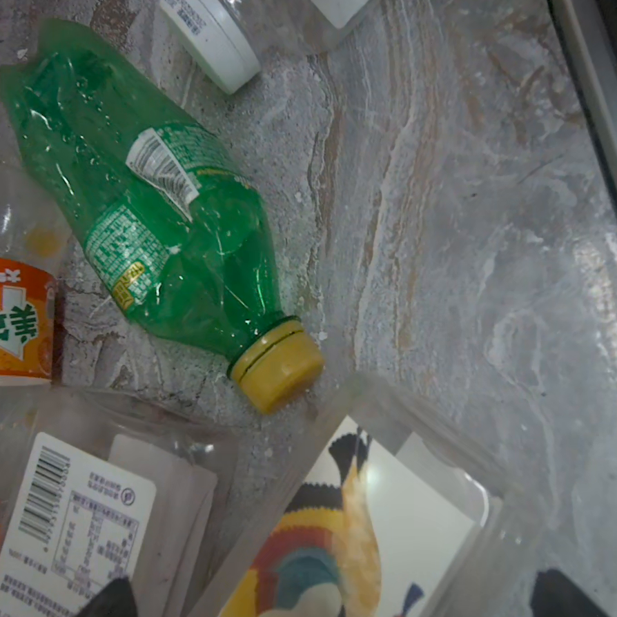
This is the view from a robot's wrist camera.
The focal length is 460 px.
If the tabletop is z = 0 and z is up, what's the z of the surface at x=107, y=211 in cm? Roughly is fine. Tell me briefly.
Its height is 3 centimetres.

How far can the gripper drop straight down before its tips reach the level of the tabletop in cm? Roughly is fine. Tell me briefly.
The drop is 7 centimetres.

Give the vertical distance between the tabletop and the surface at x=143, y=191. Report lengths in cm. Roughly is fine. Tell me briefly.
Its height is 4 centimetres.

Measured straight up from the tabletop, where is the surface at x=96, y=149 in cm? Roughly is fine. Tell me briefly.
Its height is 4 centimetres.

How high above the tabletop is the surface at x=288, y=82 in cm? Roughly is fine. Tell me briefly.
It's 0 centimetres up.

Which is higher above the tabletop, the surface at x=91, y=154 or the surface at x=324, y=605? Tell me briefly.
It's the surface at x=324, y=605.

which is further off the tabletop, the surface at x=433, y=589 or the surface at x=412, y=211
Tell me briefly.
The surface at x=433, y=589 is higher.

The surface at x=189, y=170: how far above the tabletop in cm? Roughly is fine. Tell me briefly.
Its height is 4 centimetres.

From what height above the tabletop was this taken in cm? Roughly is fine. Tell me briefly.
It's 17 centimetres up.

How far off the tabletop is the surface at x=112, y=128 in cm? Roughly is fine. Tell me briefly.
Its height is 4 centimetres.

